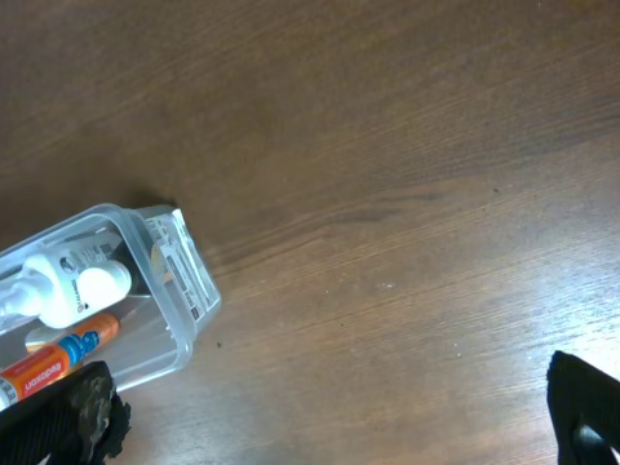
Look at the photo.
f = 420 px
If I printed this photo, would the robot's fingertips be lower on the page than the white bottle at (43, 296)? Yes
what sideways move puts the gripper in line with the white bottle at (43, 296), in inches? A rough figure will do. 8 inches left
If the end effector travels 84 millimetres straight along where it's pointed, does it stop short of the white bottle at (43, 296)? Yes
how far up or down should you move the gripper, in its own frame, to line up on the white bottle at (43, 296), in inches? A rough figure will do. 4 inches down
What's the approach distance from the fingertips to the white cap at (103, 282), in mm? 172 millimetres
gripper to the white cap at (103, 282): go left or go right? Left
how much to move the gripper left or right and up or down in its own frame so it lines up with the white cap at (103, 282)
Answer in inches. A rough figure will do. 6 inches left and 3 inches down
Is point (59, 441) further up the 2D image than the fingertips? No
